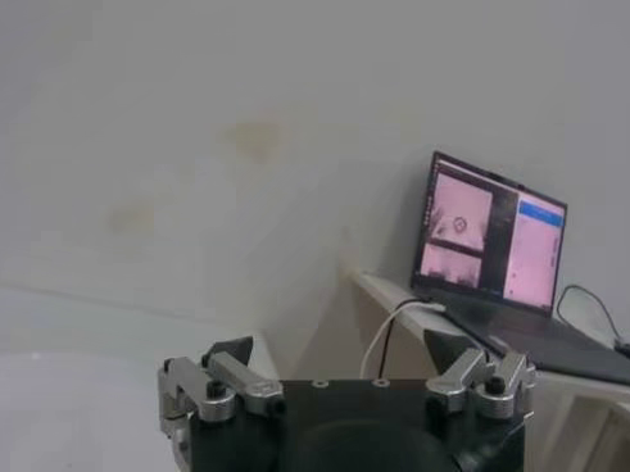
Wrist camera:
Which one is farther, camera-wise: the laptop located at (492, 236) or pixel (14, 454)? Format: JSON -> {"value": "laptop located at (492, 236)"}
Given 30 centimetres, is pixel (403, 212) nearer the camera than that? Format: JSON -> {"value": false}
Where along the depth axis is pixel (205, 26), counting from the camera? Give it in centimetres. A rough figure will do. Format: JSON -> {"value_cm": 65}
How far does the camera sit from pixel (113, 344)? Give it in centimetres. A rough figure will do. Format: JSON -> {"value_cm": 57}
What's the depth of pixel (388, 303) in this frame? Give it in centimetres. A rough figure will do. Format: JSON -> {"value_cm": 64}
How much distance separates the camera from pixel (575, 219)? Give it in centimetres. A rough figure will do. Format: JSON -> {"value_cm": 96}
